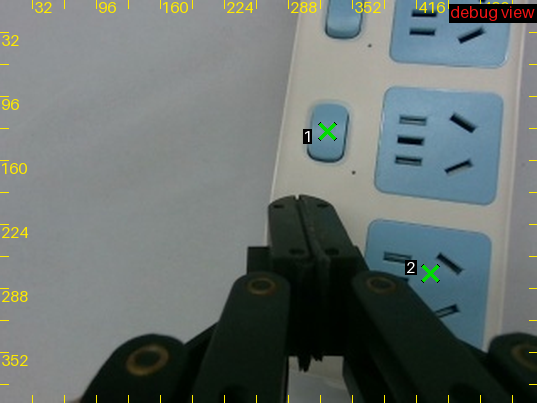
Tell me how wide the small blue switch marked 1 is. about 11 mm
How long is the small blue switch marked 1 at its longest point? about 19 mm
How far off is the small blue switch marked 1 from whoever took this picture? about 114 mm
